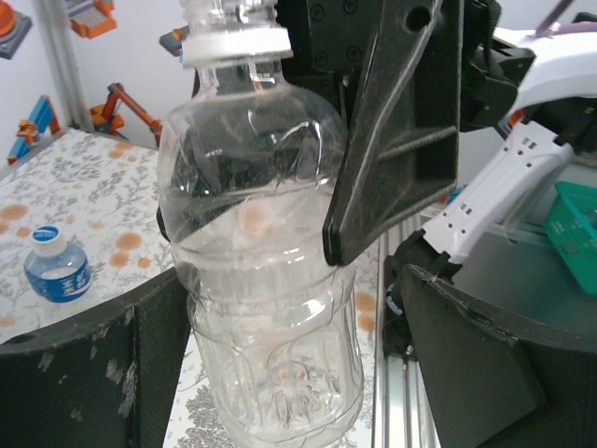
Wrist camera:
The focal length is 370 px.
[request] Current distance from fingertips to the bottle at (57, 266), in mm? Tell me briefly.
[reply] My estimate: 375 mm.
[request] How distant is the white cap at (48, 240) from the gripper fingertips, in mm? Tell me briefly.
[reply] It measures 362 mm.
